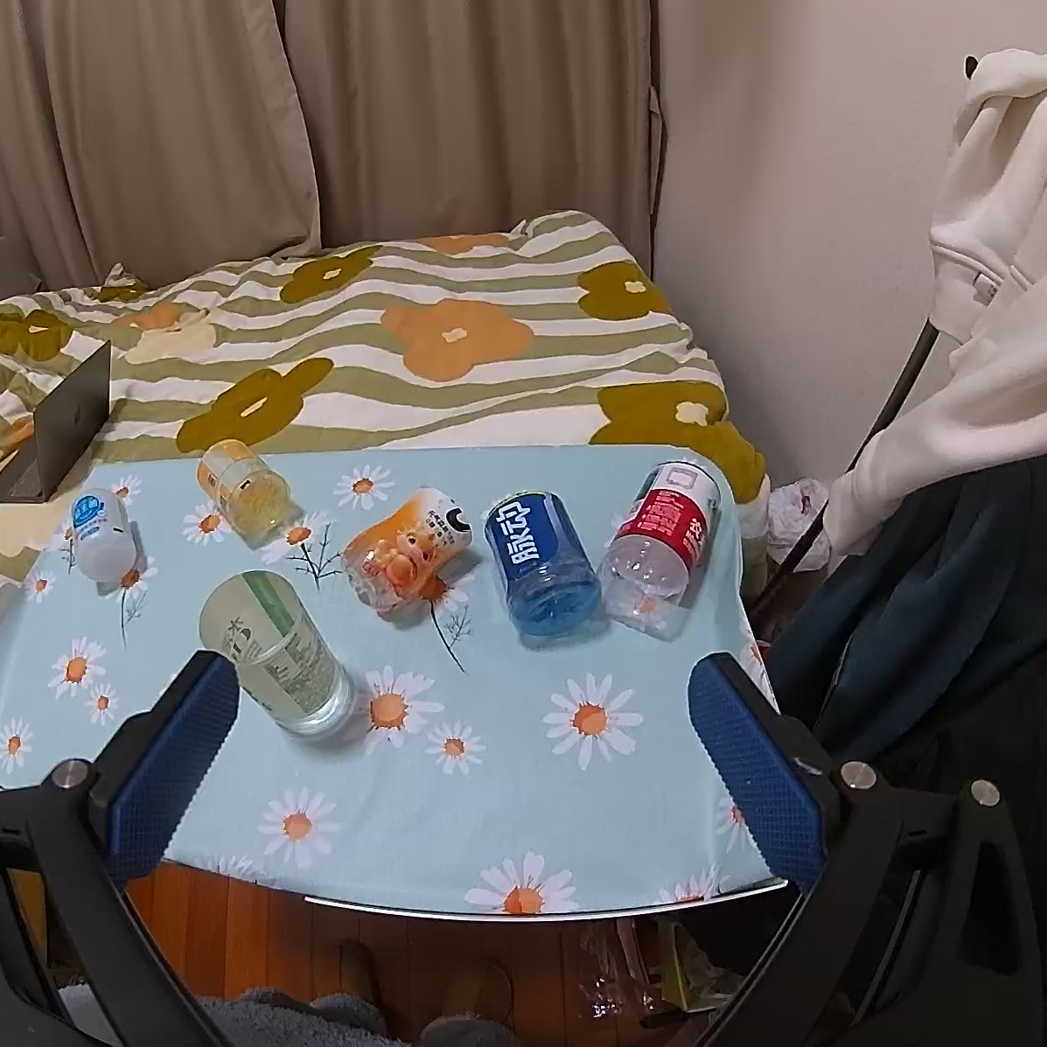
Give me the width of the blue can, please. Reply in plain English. It measures about 5.8 cm.
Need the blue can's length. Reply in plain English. My estimate is 10.4 cm.
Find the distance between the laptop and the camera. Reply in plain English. Maybe 82.5 cm.
